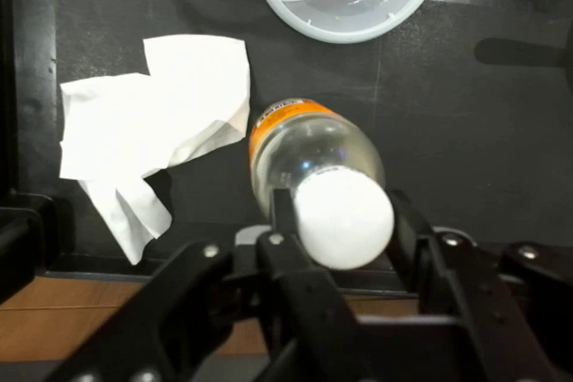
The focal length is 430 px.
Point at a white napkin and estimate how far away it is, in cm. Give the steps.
Position in the image: (147, 121)
Edge pixels: (84, 190), (220, 37)
Apparent span = sqrt((220 - 84)^2 + (190 - 37)^2) = 205 px
Actual span ≈ 13.1 cm
Depth = focal length * actual span / apparent span = 430 * 13.1 / 205 = 27.5 cm
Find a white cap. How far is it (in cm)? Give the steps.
Position in the image: (343, 203)
Edge pixels: (337, 166), (353, 267)
Apparent span = sqrt((353 - 337)^2 + (267 - 166)^2) = 102 px
Actual span ≈ 3.5 cm
Depth = focal length * actual span / apparent span = 430 * 3.5 / 102 = 14.8 cm
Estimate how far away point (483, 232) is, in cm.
31.9
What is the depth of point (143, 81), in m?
0.271
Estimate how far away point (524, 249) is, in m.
0.121
